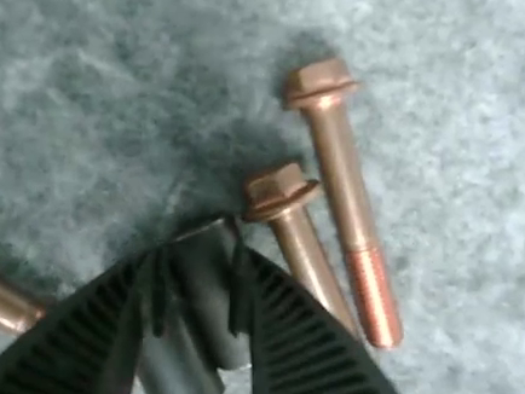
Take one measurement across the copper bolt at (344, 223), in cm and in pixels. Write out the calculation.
Actual size ≈ 5.9 cm
Edge pixels: (315, 63), (366, 336)
Size in pixels = √((366 − 315)² + (336 − 63)²) = 278 px
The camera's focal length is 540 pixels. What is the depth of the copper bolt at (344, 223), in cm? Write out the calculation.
Depth = focal length × actual size / size in pixels = 540 × 5.9 / 278 = 11.5 cm
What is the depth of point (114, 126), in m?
0.113
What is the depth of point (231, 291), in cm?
10.8
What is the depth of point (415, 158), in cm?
12.1
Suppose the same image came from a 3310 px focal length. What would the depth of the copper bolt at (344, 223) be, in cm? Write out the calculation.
Depth = focal length × actual size / size in pixels = 3310 × 5.9 / 278 = 70.2 cm
